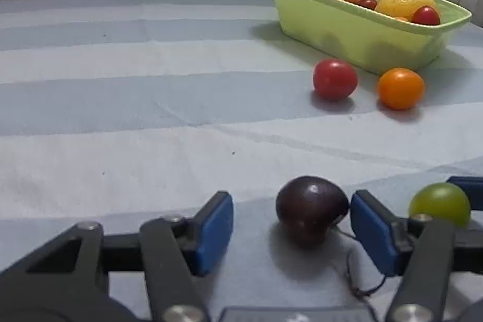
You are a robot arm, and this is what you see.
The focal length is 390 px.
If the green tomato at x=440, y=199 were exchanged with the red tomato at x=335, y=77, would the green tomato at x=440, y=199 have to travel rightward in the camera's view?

No.

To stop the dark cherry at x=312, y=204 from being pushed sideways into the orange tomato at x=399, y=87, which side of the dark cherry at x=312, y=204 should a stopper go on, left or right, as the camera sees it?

Right.

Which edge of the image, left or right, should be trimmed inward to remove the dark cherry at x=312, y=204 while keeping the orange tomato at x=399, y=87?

Left.

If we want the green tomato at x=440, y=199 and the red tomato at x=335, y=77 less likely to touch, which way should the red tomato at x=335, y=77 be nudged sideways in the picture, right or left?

Left.

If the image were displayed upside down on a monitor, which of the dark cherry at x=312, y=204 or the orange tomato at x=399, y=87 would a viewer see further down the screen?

The orange tomato.

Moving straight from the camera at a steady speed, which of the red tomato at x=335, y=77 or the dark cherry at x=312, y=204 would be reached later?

The red tomato.

